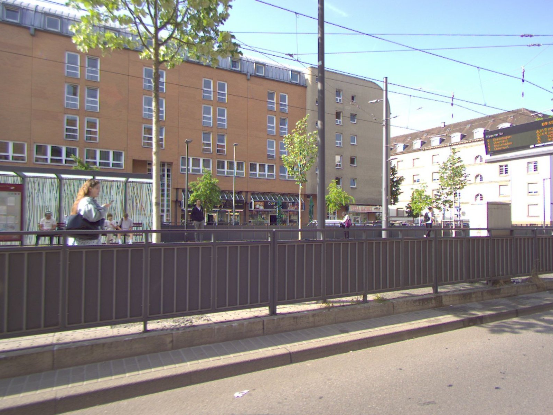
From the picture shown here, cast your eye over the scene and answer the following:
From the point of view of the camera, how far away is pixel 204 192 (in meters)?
29.1

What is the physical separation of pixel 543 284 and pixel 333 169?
122ft

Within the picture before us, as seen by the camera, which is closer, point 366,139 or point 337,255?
point 337,255

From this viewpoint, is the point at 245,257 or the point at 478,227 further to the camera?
the point at 478,227

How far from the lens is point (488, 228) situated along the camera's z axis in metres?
6.22

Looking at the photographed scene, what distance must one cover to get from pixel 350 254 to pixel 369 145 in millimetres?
44203

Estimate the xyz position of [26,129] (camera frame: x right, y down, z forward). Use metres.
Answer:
(-21.58, -6.47, 28.65)

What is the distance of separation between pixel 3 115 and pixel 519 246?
35793 mm

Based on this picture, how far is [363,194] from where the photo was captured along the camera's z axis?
45.7 meters

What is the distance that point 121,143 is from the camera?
32.2 meters

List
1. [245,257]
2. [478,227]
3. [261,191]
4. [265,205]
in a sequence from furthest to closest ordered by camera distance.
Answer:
[261,191]
[265,205]
[478,227]
[245,257]

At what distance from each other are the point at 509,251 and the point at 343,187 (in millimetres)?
38145

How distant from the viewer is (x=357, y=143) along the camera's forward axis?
4539 cm

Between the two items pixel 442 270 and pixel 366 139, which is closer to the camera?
pixel 442 270

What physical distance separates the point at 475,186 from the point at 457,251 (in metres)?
62.5

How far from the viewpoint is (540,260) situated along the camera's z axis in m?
6.93

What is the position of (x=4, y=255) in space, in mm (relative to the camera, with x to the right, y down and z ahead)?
(-2250, 383, 2738)

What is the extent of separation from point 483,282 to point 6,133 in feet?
115

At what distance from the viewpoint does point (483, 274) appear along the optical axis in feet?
19.7

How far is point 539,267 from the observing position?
680cm

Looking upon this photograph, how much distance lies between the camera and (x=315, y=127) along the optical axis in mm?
4503

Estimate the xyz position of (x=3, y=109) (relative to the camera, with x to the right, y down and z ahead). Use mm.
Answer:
(-22961, -7879, 27918)

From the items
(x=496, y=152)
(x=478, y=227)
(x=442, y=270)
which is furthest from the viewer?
(x=496, y=152)
